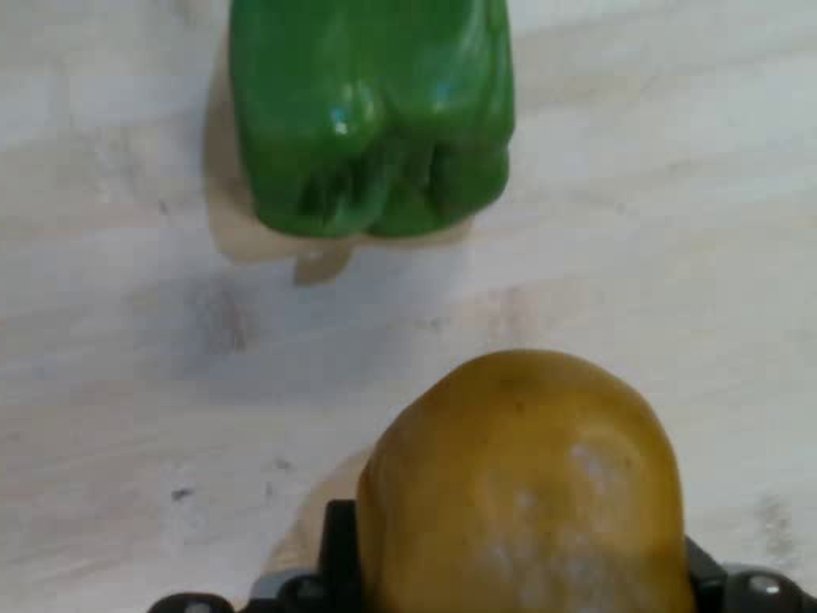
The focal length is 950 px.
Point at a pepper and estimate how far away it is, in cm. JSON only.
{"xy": [371, 111], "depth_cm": 21.3}
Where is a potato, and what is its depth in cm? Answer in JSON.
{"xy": [524, 531], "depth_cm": 13.8}
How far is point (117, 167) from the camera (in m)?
0.275
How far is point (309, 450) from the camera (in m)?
0.259
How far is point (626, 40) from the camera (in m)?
0.290
